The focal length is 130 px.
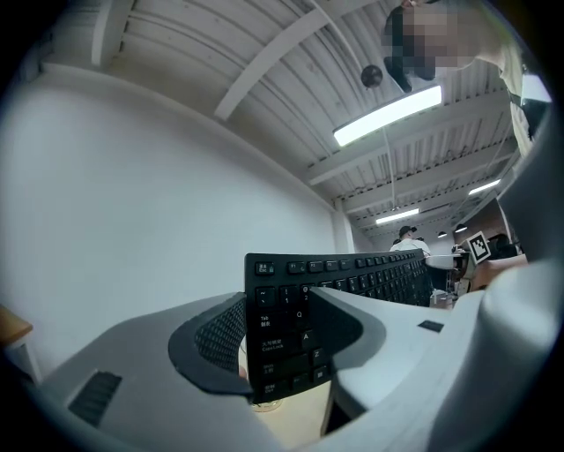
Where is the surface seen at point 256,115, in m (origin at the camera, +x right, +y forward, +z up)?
(-0.300, 1.399, 1.383)

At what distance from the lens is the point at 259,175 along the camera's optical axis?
5.178 ft

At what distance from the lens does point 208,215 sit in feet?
3.345

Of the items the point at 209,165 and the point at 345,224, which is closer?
the point at 209,165

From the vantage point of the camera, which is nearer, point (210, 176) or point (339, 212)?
point (210, 176)

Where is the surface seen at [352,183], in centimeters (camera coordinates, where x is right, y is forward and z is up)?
(166.8, 277.8, 94.5)

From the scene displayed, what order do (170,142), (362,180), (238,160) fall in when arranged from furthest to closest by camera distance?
(362,180)
(238,160)
(170,142)

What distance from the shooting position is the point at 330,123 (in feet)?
4.895

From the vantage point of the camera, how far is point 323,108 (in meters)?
1.298

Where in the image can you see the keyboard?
(290,317)

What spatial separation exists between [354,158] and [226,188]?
183.2 cm

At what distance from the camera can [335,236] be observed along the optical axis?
10.085 feet

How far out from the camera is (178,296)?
71.4cm

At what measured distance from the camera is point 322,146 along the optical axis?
1.899 metres

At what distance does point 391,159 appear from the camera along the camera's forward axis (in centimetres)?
193.1

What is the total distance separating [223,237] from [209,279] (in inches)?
14.04

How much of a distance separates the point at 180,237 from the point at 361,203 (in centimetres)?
367.8

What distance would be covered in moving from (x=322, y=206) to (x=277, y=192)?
4.703ft
